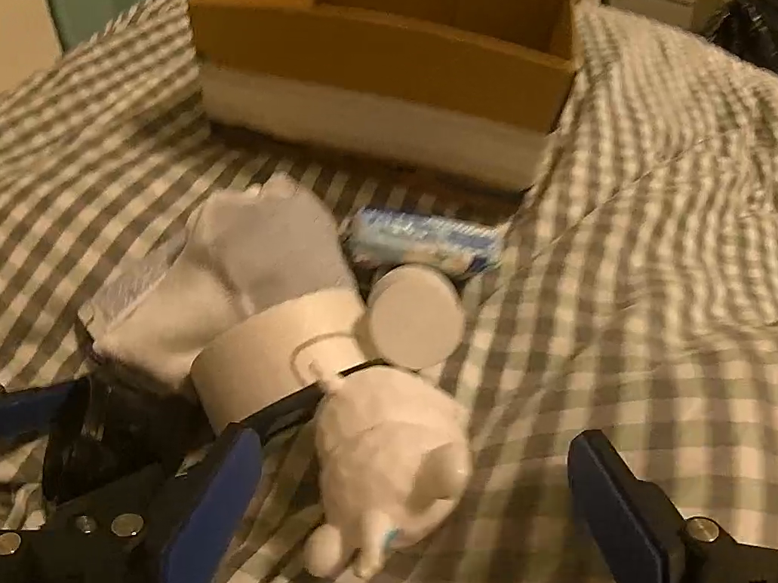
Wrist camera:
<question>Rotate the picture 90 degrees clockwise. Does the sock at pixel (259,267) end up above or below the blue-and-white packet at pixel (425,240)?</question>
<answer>Above</answer>
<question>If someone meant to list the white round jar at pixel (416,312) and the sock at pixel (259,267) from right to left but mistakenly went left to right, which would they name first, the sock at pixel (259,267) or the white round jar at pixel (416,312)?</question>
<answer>The sock</answer>
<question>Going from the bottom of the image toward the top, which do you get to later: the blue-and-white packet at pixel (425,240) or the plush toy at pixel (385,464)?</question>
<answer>The blue-and-white packet</answer>
